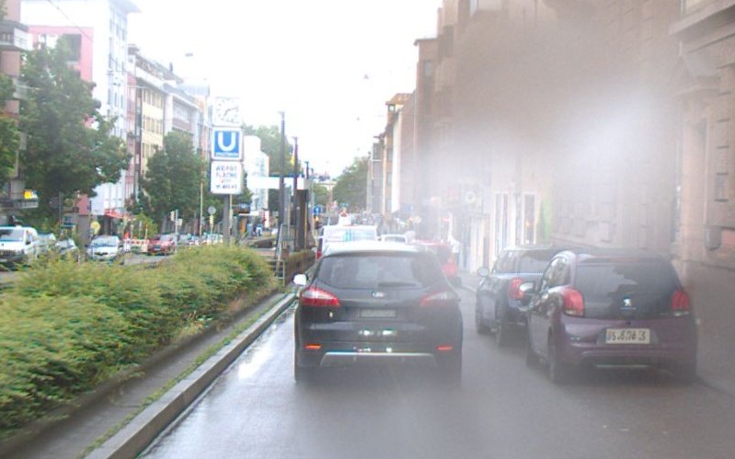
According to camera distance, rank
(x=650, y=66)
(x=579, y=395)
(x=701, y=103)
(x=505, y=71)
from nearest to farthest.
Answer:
(x=579, y=395) < (x=701, y=103) < (x=650, y=66) < (x=505, y=71)

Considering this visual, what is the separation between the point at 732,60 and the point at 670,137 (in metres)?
6.13

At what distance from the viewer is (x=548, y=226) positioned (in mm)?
45325

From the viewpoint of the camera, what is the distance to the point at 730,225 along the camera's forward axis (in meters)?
22.9

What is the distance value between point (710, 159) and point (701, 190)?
1.59 meters

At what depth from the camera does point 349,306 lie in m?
14.8

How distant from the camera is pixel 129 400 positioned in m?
12.7

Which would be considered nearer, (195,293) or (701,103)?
(195,293)

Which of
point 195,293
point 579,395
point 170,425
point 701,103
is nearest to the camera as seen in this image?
point 170,425

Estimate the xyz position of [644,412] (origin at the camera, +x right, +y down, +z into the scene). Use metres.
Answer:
(2.58, 1.62, 13.81)

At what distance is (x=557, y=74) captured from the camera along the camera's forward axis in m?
45.3

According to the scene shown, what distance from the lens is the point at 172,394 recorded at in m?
13.5

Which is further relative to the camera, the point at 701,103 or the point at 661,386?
the point at 701,103

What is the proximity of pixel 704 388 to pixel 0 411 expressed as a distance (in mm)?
9849

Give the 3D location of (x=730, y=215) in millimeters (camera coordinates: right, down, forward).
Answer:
(5607, -205, 22856)

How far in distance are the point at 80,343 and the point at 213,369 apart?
5153 millimetres

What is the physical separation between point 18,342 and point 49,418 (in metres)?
1.09

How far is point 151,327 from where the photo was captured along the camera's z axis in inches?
631

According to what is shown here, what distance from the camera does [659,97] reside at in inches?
1135

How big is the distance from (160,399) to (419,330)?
10.1 ft

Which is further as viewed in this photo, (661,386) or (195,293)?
(195,293)

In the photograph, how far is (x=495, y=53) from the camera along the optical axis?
63551 mm

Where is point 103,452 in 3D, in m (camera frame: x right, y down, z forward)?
(-1.74, 1.40, 9.83)
